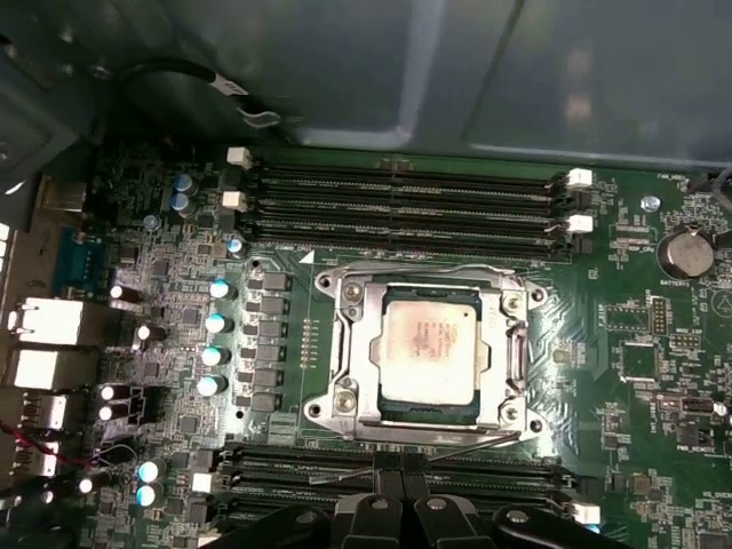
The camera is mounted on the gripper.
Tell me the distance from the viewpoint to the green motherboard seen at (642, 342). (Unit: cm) 19.8 cm.
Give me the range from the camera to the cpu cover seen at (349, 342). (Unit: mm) 193 mm.
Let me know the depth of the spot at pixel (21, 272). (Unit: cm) 17.3 cm.
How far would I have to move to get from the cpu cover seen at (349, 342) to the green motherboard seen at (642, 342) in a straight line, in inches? 5.1 in.
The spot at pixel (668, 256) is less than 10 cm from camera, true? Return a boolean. False
